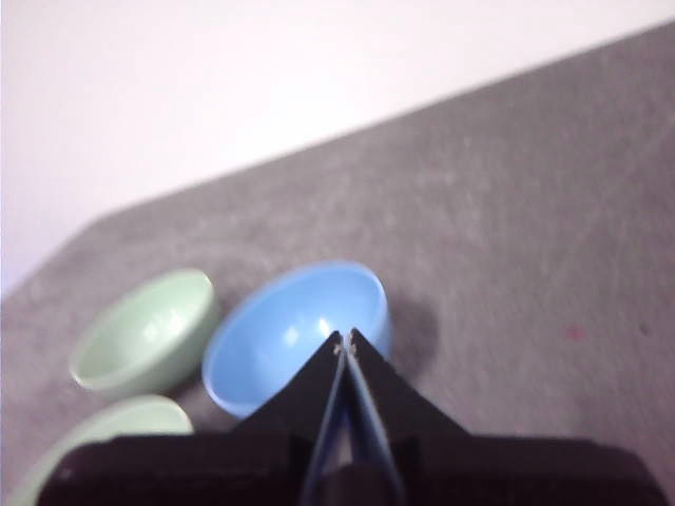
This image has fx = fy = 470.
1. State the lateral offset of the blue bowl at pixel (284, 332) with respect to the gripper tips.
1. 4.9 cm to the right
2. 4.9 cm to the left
2
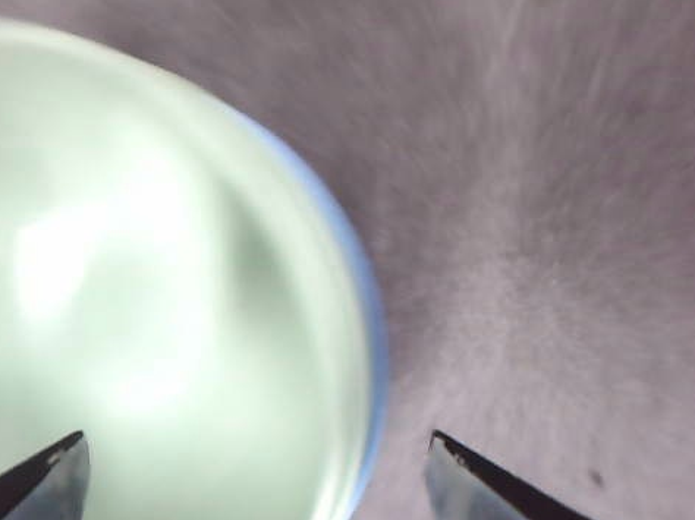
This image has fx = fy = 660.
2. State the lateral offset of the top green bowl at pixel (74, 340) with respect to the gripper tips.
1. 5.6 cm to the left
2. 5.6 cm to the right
1
